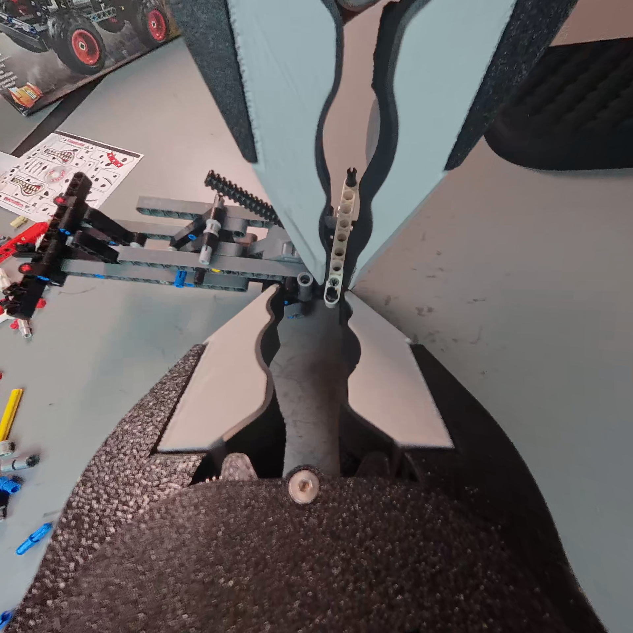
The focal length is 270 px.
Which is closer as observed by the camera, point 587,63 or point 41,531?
point 41,531

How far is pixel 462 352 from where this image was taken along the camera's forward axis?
162 mm

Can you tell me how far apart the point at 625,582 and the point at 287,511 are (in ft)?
0.58

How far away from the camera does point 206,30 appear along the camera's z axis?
0.06 m

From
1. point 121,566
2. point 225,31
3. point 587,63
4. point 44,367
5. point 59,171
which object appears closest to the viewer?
point 121,566

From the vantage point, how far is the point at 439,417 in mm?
70

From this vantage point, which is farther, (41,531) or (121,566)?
(41,531)

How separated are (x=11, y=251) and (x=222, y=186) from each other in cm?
24.9

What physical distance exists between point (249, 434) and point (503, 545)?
0.177 feet

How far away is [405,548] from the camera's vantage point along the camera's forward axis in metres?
0.04

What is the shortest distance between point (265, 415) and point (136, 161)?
314 mm

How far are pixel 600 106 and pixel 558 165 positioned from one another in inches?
1.96

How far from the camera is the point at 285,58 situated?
6.6cm

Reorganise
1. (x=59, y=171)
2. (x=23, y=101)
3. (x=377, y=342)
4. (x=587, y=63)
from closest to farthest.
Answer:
(x=377, y=342), (x=587, y=63), (x=59, y=171), (x=23, y=101)

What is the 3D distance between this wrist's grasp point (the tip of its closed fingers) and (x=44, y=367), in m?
0.20

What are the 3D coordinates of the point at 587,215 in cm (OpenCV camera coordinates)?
(19.0, -7.1, 18.6)

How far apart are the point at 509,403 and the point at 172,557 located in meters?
0.17

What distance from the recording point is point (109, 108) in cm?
30.5

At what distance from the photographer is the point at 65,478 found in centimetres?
16.0

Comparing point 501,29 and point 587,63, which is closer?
point 501,29

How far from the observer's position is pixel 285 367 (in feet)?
0.56

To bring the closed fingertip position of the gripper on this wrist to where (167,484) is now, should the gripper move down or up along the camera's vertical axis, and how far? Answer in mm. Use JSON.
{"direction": "down", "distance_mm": 50}

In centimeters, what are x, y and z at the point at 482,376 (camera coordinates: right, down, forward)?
(9.7, 3.5, 15.5)

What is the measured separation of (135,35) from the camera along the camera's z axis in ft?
1.05

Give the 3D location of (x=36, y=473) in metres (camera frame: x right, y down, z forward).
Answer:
(-0.172, 0.097, 0.163)

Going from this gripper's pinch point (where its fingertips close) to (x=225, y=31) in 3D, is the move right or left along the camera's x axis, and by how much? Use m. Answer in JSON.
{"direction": "left", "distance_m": 0.021}

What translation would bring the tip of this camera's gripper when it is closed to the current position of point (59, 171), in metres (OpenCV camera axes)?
(-0.262, -0.133, 0.119)
